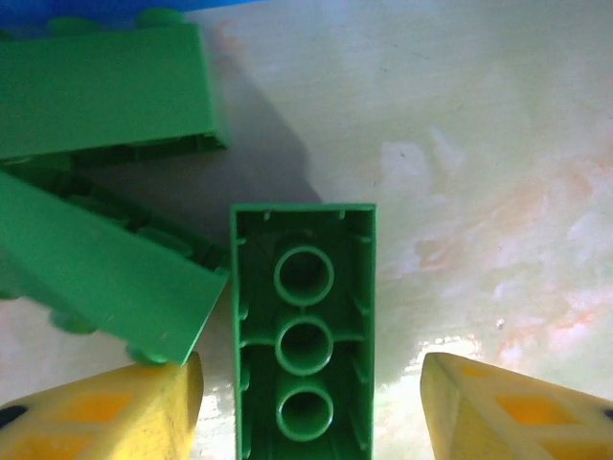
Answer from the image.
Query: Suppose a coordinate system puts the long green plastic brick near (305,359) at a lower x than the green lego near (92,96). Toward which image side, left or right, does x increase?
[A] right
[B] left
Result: [B] left
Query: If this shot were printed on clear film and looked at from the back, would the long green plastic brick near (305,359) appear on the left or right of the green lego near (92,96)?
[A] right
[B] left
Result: [B] left
